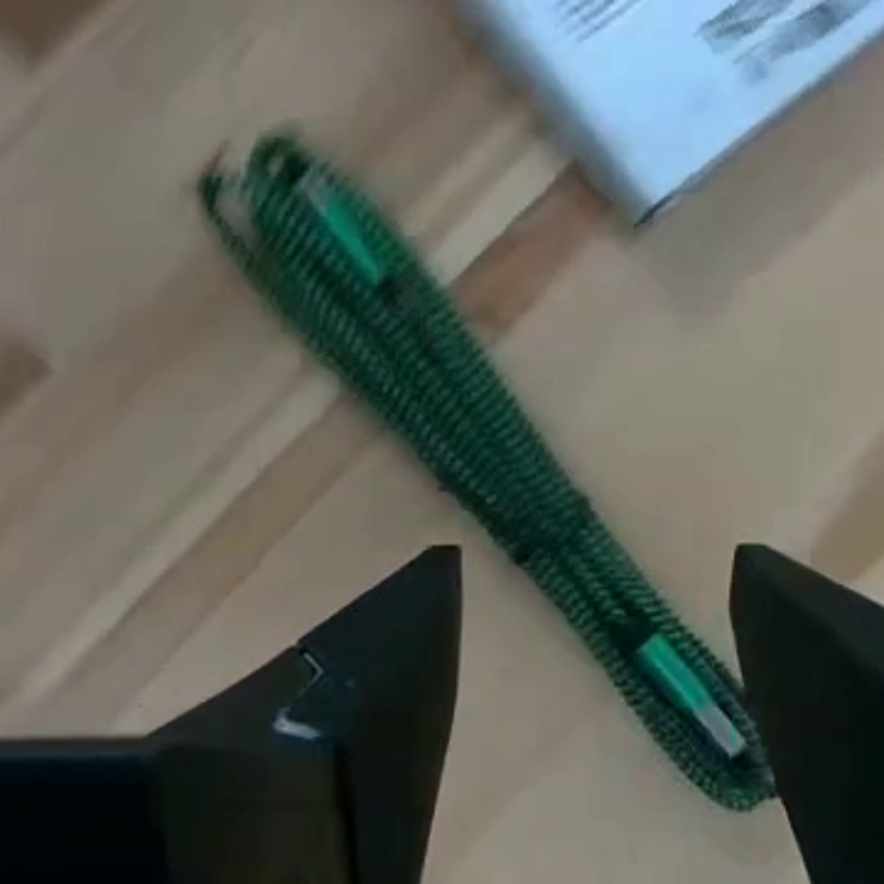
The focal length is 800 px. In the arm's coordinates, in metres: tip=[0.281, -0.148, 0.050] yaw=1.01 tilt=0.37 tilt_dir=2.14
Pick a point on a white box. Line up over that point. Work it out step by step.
White box: at (664, 74)
Spot straight below the gripper: (547, 537)
Error right in the picture ≈ 0.023 m
Error up in the picture ≈ 0.093 m
Picture right, in the arm's axes = (cos(yaw), sin(yaw)) = (cos(1.01), sin(1.01)) = (0.532, 0.847)
Picture up, in the arm's axes = (-sin(yaw), cos(yaw)) = (-0.847, 0.532)
Move = error right * picture right + error up * picture up = 0.023 * (0.532, 0.847) + 0.093 * (-0.847, 0.532) = (-0.067, 0.069) m
Goal = tip + move = (0.281, -0.148) + (-0.067, 0.069) = (0.214, -0.079) m
Distance to move = sqrt((-0.067)^2 + 0.069^2) = 0.096 m
Already lined up (within 0.02 m)? 0.096 >= 0.02, so no
